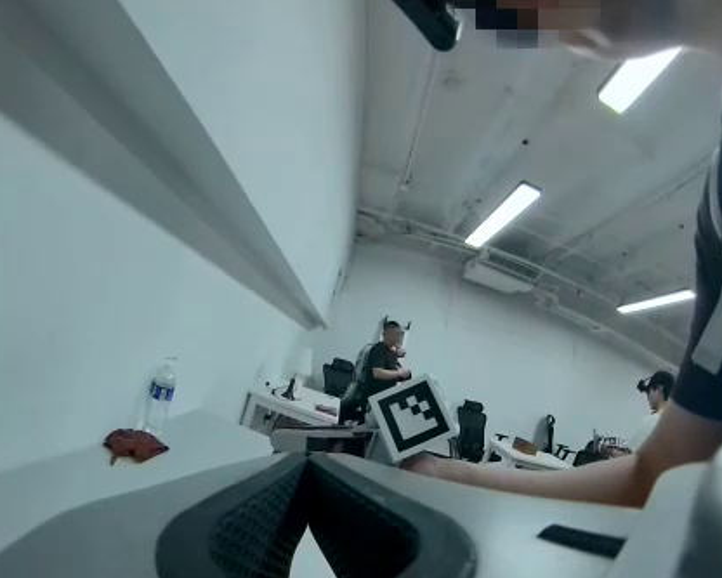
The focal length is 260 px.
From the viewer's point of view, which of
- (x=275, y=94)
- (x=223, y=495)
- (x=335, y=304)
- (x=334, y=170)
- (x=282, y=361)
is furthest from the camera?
(x=335, y=304)

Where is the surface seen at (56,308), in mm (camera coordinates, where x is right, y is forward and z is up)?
(-499, 255, -11)

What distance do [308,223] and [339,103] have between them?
2.030 feet

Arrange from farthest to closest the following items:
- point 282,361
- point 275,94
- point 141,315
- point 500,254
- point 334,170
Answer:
1. point 500,254
2. point 282,361
3. point 334,170
4. point 275,94
5. point 141,315

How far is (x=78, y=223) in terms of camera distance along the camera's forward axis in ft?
0.92

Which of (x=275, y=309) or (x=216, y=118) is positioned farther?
(x=275, y=309)

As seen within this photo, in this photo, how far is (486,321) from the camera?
3772 millimetres

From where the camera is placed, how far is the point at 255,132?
0.53m

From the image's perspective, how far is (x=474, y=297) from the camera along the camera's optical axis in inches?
151.87

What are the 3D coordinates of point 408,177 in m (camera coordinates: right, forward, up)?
(0.448, 2.377, 0.999)

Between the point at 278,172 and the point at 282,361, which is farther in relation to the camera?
the point at 282,361

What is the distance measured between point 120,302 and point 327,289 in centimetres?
198.0

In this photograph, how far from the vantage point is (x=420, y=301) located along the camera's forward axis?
3757 mm

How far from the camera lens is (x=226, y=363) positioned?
39.72 inches

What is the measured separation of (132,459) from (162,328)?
0.35m

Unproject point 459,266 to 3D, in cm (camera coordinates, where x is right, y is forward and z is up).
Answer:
(145.6, 397.2, 34.8)

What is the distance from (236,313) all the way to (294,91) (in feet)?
2.72

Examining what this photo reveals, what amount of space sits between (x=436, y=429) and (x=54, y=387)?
0.62 m

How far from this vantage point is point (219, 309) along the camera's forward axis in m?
0.86

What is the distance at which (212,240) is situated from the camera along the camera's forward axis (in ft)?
2.35

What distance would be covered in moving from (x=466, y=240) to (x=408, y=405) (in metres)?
2.92

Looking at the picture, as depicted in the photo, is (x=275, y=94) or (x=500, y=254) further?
(x=500, y=254)

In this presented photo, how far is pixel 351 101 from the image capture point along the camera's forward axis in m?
1.42
